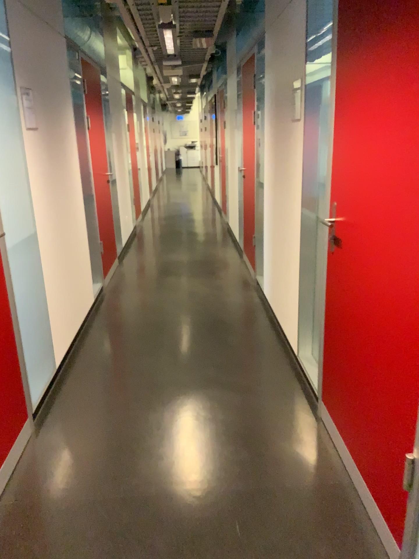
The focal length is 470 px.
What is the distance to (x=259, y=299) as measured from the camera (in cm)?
427

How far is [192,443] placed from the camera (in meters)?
2.27

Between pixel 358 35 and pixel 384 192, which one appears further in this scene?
pixel 358 35

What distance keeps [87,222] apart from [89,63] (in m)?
1.46

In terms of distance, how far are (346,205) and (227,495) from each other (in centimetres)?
129

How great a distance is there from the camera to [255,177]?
171 inches

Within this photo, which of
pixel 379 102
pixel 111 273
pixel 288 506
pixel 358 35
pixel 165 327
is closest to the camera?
pixel 379 102

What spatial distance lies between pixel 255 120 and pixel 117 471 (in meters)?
3.13

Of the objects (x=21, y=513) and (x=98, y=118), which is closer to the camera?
(x=21, y=513)

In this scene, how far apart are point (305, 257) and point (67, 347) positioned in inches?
67.1

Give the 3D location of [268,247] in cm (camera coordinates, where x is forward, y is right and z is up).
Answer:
(333, 43, 19)

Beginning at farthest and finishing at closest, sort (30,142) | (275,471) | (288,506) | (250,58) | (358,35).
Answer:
(250,58), (30,142), (275,471), (288,506), (358,35)

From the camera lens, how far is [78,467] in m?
2.11

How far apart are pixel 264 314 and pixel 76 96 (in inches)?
94.5

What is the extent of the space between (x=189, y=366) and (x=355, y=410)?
1347 mm

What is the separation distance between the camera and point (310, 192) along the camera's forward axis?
2.58 metres

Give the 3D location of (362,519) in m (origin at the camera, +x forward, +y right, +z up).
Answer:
(1.77, 0.58, -0.93)

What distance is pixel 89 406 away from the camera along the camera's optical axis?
2.59m

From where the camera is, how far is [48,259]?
2.78 metres

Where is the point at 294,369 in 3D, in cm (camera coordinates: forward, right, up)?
(295, 54, -60)

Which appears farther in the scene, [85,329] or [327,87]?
[85,329]

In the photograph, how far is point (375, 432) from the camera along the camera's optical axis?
65.7 inches

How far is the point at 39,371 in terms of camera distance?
8.25 feet
